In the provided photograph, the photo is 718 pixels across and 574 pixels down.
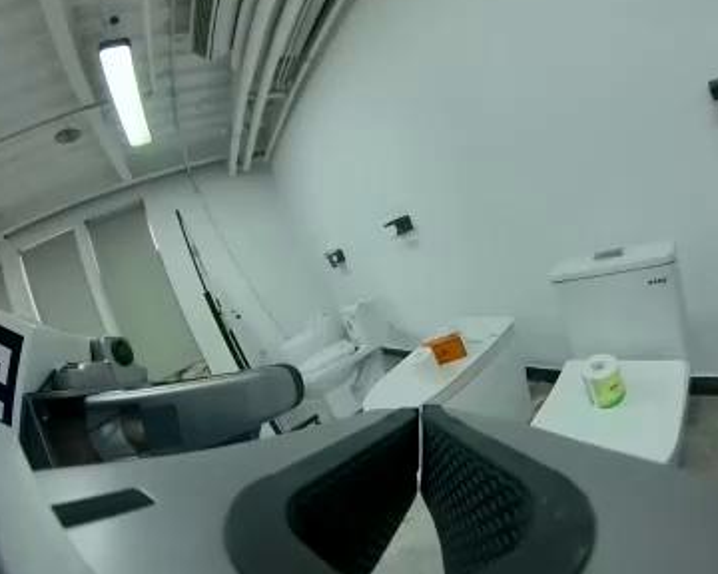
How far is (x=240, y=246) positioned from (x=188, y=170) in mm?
1072

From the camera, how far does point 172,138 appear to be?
2752mm

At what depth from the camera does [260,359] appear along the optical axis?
3450mm

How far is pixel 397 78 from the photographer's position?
4.606 ft

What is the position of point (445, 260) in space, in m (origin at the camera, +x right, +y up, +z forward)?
(0.499, 0.153, 1.682)

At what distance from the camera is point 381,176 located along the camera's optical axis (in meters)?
1.865

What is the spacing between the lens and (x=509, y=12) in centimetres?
78.0

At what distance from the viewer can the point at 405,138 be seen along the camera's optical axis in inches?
61.03

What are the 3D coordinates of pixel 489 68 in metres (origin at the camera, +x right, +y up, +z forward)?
(0.506, 0.900, 0.967)

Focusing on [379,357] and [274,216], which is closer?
[379,357]

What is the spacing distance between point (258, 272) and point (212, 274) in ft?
1.689

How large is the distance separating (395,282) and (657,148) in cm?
179.4

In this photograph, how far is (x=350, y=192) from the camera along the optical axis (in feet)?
7.400

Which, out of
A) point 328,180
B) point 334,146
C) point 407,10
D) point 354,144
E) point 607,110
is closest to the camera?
point 607,110

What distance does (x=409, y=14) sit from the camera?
3.772 ft

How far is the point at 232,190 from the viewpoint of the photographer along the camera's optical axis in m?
3.487

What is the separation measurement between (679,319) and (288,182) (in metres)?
3.425

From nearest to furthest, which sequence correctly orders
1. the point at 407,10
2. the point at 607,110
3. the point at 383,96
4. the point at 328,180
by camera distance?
the point at 607,110
the point at 407,10
the point at 383,96
the point at 328,180

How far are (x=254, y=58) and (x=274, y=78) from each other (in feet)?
1.592

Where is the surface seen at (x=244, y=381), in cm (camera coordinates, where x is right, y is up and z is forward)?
(-5.6, -4.6, 14.3)

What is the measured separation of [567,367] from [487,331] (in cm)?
41.3

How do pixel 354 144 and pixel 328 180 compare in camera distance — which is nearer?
pixel 354 144

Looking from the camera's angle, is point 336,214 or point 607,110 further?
point 336,214
